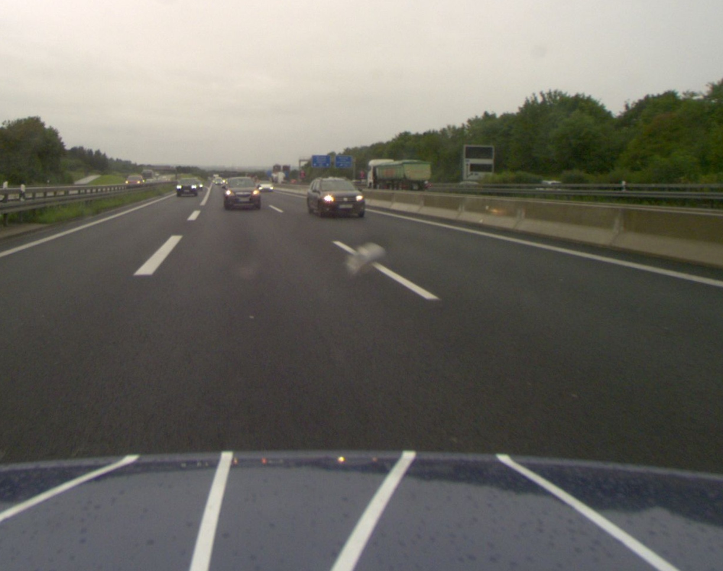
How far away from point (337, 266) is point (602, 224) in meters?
5.62

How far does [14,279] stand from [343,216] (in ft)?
47.2

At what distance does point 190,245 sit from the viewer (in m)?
12.8

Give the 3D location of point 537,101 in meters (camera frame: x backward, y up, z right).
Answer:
(-83.70, 27.22, 24.64)

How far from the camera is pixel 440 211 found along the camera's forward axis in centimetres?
2008

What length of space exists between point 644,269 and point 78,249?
11.3 m

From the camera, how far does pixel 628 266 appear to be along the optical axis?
1070cm

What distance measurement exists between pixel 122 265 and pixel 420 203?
1435 centimetres

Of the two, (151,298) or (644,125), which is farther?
(644,125)

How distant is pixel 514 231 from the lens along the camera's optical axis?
15.2 m

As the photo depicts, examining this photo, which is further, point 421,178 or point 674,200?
point 421,178

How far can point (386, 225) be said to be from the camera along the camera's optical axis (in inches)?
716

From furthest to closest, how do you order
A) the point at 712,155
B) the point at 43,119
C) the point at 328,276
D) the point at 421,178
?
the point at 43,119 → the point at 712,155 → the point at 421,178 → the point at 328,276

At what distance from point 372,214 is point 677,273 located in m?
13.5

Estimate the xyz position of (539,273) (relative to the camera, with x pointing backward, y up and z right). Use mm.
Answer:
(-9878, 286, 2718)

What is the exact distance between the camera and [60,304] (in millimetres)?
6818

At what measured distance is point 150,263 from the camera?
32.9ft

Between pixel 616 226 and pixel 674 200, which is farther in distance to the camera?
pixel 674 200

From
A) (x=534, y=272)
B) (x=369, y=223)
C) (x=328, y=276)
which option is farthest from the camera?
(x=369, y=223)

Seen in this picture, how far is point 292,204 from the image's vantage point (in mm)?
30974

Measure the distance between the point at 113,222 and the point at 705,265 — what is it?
17.4 m

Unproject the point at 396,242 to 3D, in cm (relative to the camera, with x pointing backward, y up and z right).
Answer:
(-1362, 107, 71)

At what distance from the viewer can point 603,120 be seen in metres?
77.6
